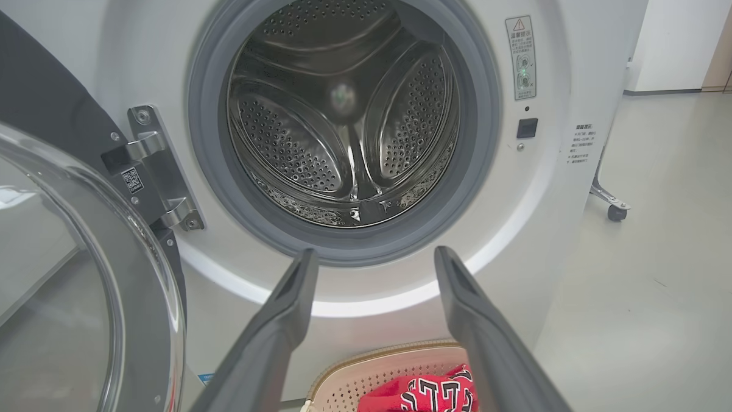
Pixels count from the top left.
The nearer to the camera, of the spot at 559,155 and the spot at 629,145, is the spot at 559,155.
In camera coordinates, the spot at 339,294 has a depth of 41 cm.
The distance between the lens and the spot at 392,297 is 42 cm.
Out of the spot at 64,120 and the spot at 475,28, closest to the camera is the spot at 64,120.
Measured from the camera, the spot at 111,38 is 23 cm away.
